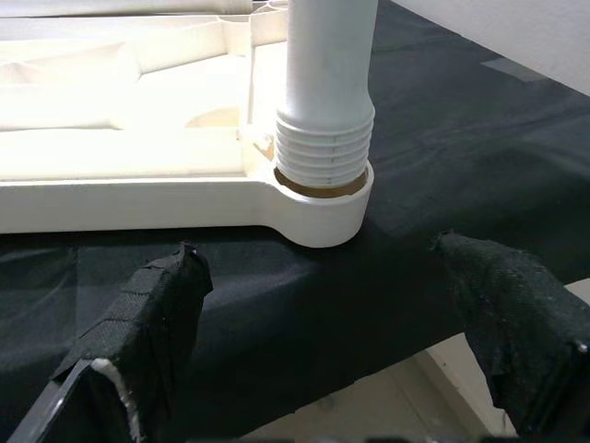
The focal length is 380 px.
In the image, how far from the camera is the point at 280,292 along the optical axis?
189 millimetres

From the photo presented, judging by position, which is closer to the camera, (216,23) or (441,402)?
(216,23)

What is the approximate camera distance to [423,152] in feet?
0.88

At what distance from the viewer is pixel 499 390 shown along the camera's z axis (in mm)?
79

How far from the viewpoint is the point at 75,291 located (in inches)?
7.11

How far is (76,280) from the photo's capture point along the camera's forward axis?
185 millimetres

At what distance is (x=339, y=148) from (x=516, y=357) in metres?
0.12

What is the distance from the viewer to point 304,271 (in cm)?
19.5

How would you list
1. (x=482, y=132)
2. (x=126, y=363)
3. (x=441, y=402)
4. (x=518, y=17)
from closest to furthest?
(x=126, y=363) → (x=482, y=132) → (x=518, y=17) → (x=441, y=402)

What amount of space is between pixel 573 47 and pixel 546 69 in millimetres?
35

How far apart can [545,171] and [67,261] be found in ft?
0.99

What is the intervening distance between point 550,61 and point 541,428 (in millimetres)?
506

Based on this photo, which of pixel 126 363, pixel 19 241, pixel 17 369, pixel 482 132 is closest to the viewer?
pixel 126 363

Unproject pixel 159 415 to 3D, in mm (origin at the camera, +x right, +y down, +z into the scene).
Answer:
(-28, 38, 74)

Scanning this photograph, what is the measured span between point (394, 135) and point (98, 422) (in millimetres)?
265

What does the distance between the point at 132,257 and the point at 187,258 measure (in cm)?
12.1

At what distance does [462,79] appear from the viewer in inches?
14.98

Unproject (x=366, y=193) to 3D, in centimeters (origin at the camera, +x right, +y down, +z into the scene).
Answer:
(3.4, -1.5, 19.4)

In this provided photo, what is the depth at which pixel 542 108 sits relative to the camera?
1.093ft

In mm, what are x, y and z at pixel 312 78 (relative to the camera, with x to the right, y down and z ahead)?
(5, -61, 159)

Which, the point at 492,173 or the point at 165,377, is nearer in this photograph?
the point at 165,377

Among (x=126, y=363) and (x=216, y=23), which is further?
(x=216, y=23)

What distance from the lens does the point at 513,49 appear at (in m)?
0.48
